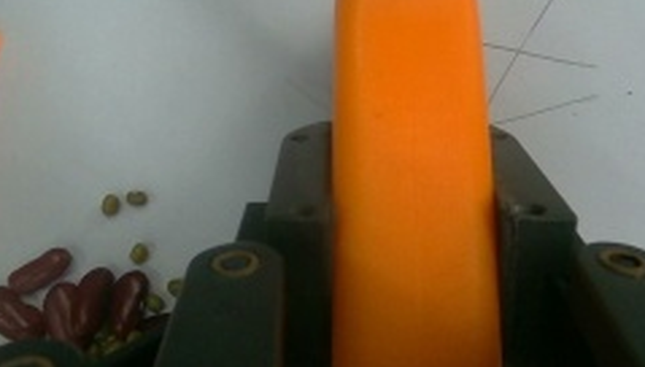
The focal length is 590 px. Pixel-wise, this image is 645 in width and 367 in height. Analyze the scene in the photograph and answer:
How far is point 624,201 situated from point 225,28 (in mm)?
116

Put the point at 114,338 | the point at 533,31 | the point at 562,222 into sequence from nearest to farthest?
the point at 562,222 < the point at 114,338 < the point at 533,31

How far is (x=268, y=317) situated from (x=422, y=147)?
1.35 inches

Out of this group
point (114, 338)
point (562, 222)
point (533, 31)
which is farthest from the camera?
point (533, 31)

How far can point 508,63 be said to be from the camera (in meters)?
0.158

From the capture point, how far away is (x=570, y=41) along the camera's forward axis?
161 mm

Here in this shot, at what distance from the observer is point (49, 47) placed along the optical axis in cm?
15.0

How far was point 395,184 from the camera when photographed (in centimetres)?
8.2

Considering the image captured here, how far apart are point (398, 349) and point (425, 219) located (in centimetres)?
1.7

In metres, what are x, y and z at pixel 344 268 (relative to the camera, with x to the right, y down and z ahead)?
(0.003, 0.011, 0.081)

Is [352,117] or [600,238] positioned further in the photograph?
[600,238]

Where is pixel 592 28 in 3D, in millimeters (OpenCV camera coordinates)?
(77, -44, 162)

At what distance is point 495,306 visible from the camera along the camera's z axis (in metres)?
0.078

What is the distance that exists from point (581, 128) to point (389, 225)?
100 mm

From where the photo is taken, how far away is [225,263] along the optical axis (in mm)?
74

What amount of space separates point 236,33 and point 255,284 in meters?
0.101

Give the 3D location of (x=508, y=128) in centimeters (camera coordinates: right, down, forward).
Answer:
(5.0, -1.5, 15.5)

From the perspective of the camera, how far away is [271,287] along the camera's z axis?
2.69 inches

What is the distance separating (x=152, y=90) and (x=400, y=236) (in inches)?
3.67

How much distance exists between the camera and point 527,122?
156 mm

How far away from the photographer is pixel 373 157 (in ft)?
0.275

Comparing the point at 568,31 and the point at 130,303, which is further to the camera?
the point at 568,31
